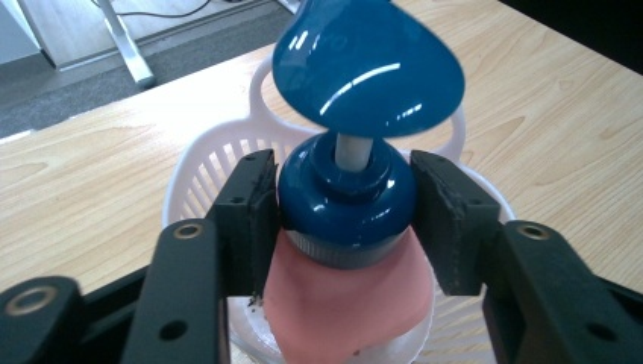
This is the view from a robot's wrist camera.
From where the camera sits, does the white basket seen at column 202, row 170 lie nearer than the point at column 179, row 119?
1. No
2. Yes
2
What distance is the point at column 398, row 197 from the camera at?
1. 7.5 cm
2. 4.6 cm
1
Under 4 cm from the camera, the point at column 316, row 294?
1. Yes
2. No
2
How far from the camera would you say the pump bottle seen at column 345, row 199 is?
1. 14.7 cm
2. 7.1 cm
2
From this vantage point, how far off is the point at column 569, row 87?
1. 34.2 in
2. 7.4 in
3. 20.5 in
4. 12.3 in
4
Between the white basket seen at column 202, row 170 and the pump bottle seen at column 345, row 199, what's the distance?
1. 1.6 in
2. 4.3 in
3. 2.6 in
2
